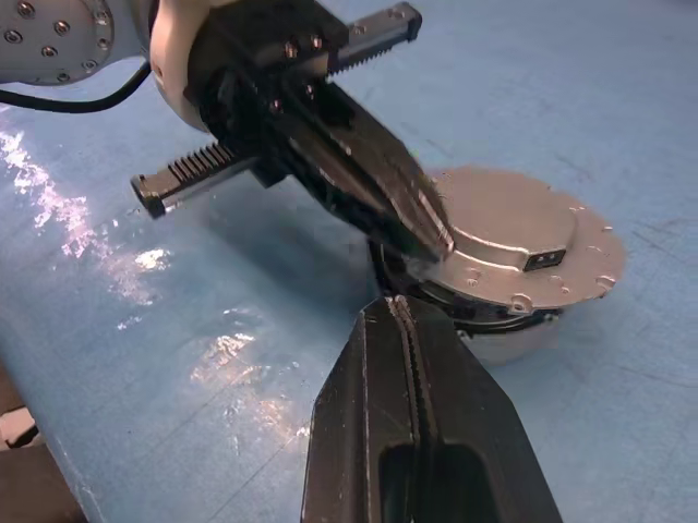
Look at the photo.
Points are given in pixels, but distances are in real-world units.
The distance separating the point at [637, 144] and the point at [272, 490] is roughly 29 cm.
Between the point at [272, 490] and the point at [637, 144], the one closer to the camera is the point at [272, 490].
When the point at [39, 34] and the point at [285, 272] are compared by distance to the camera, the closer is the point at [39, 34].
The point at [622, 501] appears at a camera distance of 15 cm.
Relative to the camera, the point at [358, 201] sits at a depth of 14 cm.
